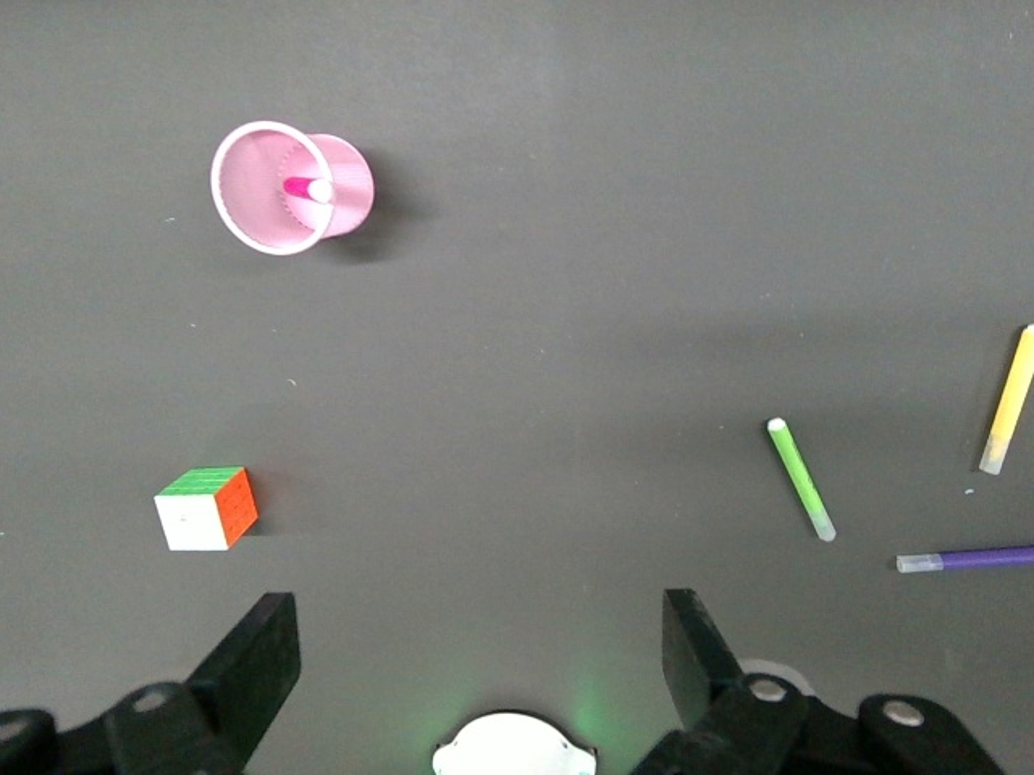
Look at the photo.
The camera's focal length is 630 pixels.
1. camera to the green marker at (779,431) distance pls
54.3 cm from the camera.
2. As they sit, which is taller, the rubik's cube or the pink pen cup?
The pink pen cup is taller.
